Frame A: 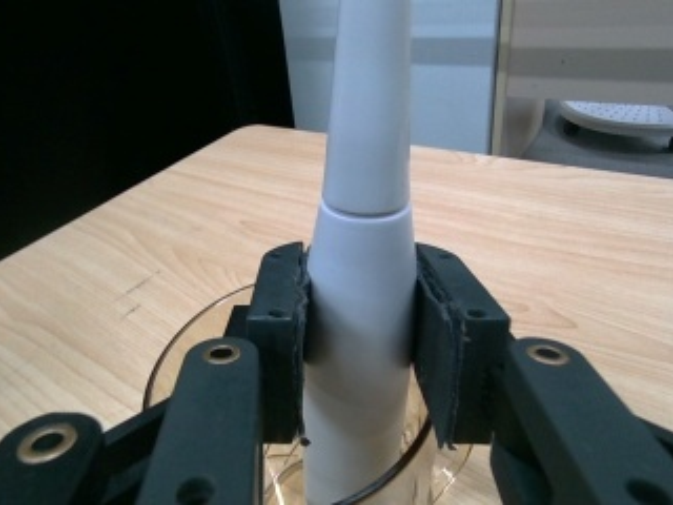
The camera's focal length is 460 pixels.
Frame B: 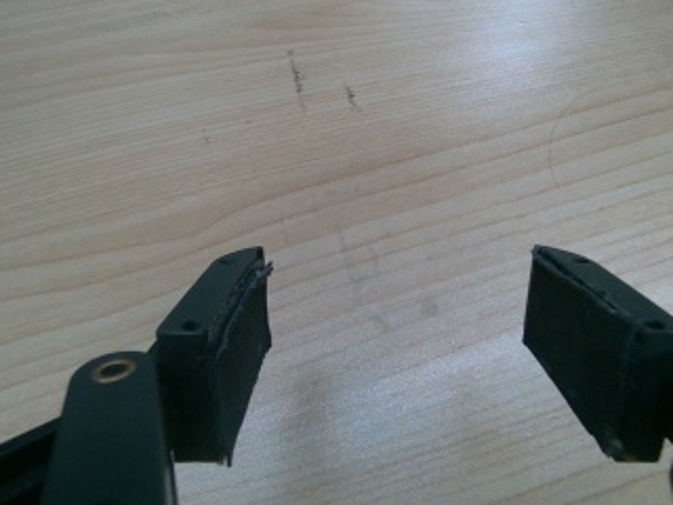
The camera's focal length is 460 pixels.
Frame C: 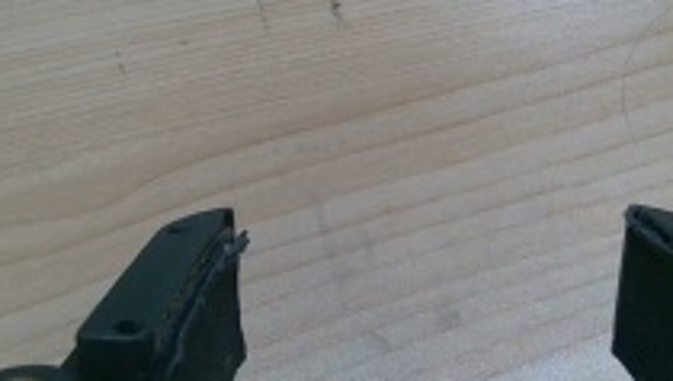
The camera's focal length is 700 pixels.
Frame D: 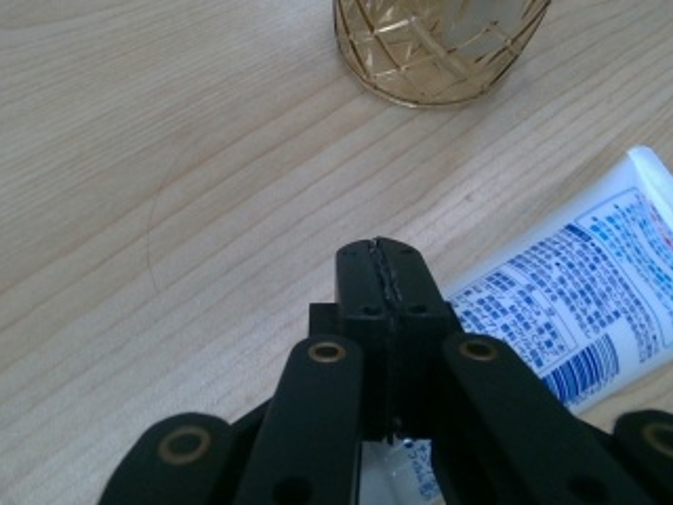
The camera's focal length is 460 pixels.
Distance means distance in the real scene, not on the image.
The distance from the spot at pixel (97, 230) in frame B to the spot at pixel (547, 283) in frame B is 153 mm.
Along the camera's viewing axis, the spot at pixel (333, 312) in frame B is 146 mm out.
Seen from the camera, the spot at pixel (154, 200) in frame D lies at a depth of 150 mm.
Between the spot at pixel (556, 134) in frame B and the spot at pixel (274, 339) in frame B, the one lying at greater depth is the spot at pixel (556, 134) in frame B.
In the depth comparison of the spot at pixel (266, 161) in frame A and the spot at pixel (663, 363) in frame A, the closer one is the spot at pixel (663, 363) in frame A.
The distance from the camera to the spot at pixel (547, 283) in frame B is 91 mm.
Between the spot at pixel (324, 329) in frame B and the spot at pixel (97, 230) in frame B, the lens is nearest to the spot at pixel (324, 329) in frame B.
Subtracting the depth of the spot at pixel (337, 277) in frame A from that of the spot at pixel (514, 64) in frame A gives 1122 mm.
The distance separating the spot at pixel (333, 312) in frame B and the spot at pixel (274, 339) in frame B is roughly 20 mm.
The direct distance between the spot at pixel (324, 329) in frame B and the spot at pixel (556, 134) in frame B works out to 119 mm.
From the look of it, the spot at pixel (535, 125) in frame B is 179 mm from the camera.
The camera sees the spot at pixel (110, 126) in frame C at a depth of 183 mm.
